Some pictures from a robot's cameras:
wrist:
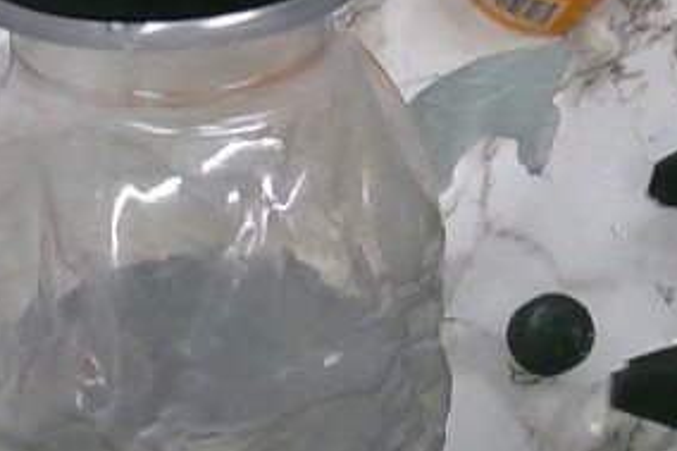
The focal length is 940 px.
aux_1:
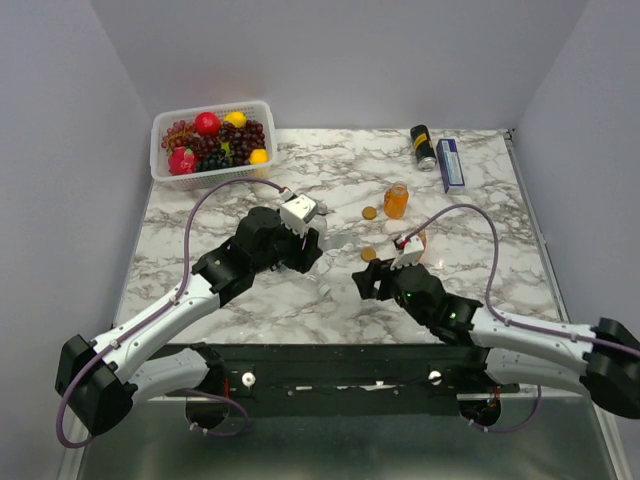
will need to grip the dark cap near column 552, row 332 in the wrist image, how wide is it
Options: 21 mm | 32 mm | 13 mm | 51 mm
32 mm

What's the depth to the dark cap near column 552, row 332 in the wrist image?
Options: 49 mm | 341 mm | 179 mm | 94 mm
341 mm

